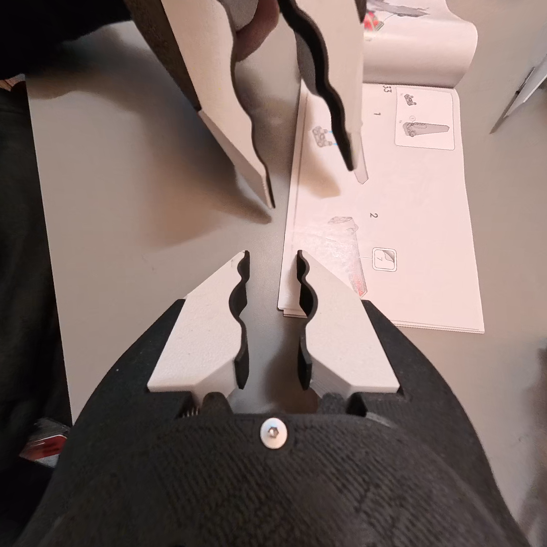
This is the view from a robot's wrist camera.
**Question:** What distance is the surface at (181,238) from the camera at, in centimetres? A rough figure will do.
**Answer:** The camera is 16 centimetres from the surface at (181,238).

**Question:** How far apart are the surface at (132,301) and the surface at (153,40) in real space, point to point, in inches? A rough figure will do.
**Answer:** Around 5 inches.

